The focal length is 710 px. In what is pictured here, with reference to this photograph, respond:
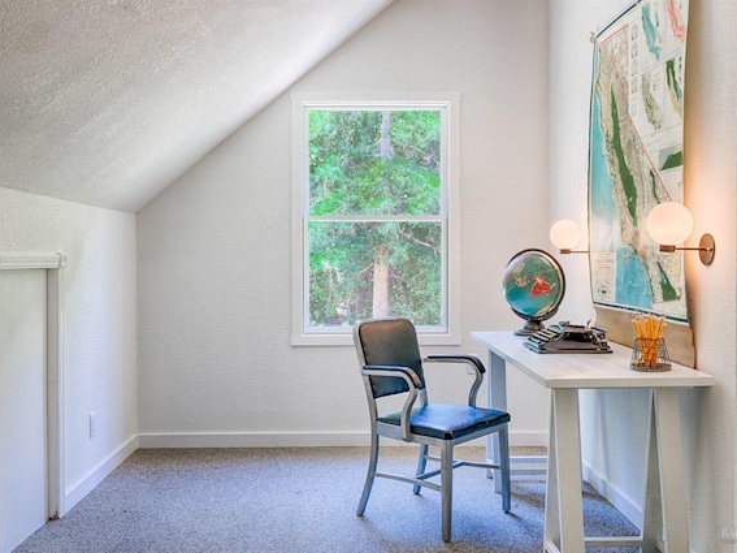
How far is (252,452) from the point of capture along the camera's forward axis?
445cm

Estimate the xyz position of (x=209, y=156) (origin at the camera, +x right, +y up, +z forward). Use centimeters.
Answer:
(-103, 77, 453)

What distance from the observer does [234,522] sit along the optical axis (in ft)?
10.6

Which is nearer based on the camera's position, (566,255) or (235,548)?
(235,548)

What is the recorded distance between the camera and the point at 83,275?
366 cm

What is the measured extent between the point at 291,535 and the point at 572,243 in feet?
6.60

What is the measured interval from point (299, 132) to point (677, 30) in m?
2.47

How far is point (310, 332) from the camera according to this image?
4648 mm

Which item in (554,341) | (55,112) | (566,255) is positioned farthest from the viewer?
(566,255)

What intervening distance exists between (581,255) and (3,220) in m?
2.88

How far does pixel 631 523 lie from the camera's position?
325cm

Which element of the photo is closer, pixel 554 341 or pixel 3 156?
pixel 3 156

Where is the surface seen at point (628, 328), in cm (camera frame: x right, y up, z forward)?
(116, -23, 318)

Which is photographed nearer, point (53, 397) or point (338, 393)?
point (53, 397)

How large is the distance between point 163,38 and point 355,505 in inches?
90.4

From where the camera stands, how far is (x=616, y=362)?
9.18 feet

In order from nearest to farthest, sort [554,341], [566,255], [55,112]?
[55,112] < [554,341] < [566,255]

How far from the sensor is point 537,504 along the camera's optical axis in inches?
139

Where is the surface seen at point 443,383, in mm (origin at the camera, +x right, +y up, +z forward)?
(495, -700, 4647)

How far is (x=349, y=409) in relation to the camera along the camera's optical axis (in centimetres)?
459

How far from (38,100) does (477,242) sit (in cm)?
293

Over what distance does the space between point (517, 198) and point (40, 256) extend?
288cm

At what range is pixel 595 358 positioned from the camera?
115 inches
